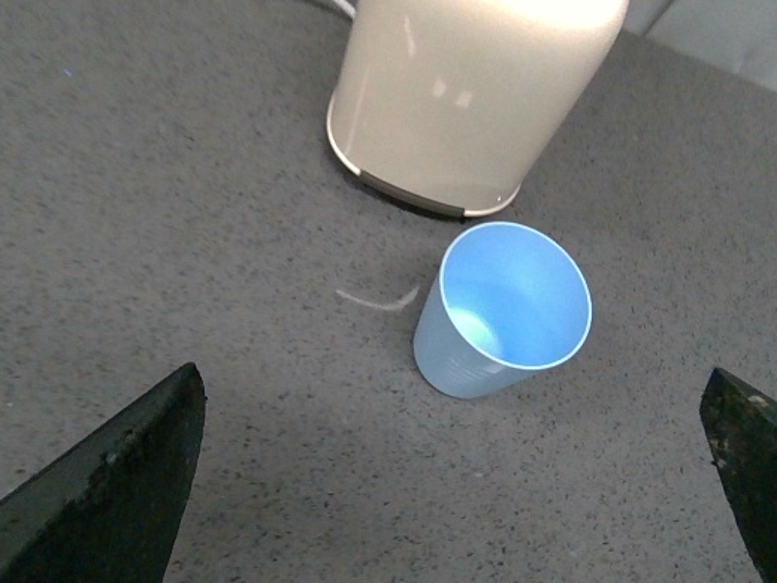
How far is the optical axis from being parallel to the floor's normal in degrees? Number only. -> 31
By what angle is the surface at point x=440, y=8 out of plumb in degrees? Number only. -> 8
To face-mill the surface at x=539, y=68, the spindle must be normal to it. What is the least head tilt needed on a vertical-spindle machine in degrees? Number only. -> 86
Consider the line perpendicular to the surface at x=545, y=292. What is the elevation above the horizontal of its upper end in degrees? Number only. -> 7
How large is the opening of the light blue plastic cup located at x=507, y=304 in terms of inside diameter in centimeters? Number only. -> 7.1
